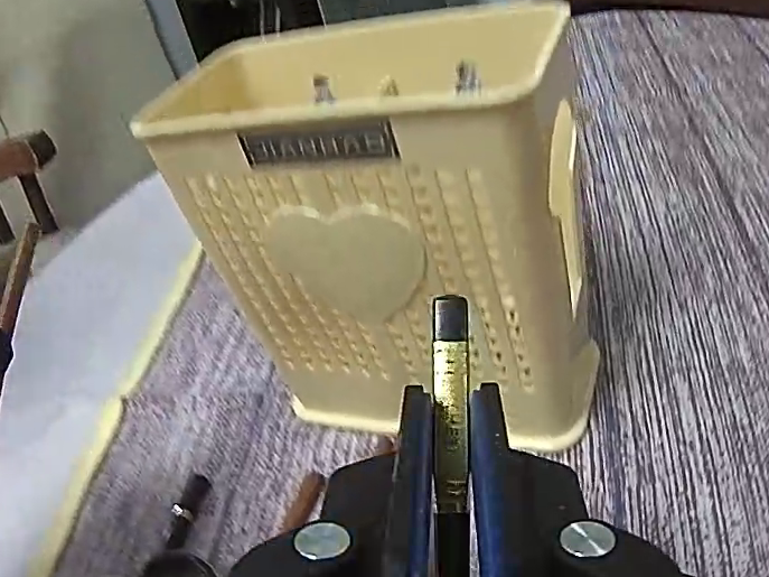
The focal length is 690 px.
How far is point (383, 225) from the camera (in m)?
0.208
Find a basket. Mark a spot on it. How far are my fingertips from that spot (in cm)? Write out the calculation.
Where the fingertips would meet: pixel (451, 420), depth ≈ 12.9 cm
Basket: pixel (404, 191), depth ≈ 19.8 cm
Forward = object depth - fingertip depth = 19.8 - 12.9 = 6.9 cm
Right of the fingertips ≈ -1.3 cm
Down from the fingertips ≈ -4.8 cm
Distance = sqrt(forward^2 + right^2 + down^2) = sqrt(6.9^2 + (-1.3)^2 + (-4.8)^2) = 8.5 cm
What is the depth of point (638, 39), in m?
0.563
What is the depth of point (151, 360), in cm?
35.9
